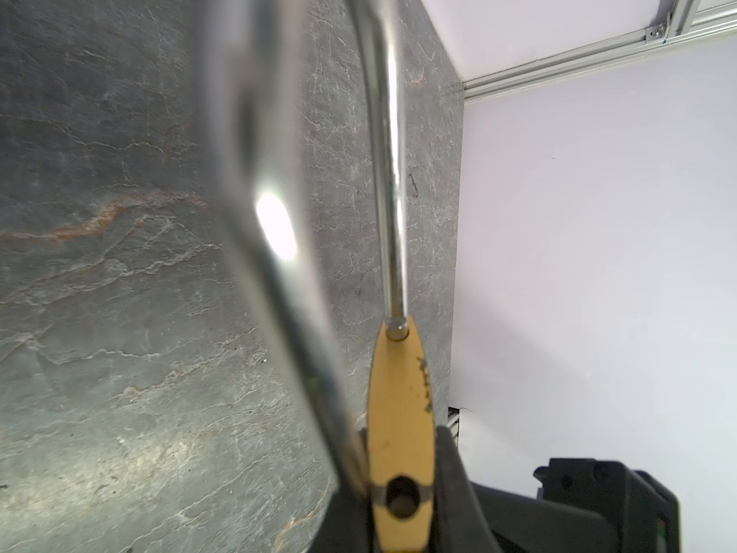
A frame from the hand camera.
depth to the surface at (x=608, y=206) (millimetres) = 573
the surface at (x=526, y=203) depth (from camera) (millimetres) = 655
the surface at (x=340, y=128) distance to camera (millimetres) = 349
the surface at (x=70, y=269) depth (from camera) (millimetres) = 178
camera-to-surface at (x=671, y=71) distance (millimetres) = 528
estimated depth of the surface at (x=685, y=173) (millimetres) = 510
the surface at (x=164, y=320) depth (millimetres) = 215
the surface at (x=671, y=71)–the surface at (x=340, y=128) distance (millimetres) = 655
